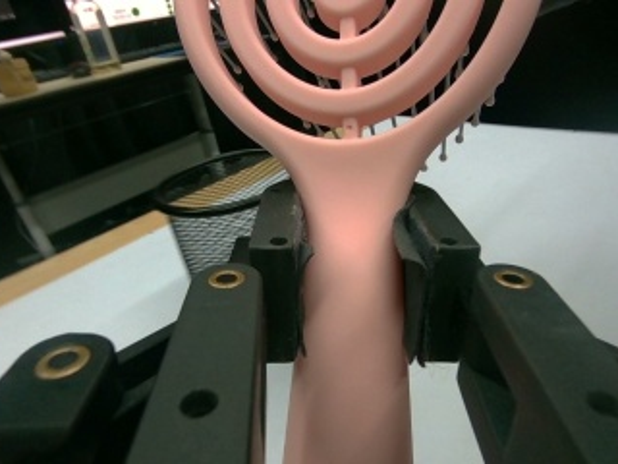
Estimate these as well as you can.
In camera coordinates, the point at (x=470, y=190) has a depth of 39.5 cm.
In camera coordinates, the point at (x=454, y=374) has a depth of 21.9 cm.
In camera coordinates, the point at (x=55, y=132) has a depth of 155.6 cm.
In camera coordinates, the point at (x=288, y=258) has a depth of 7.8 cm.
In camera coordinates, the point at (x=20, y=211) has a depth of 143.9 cm.
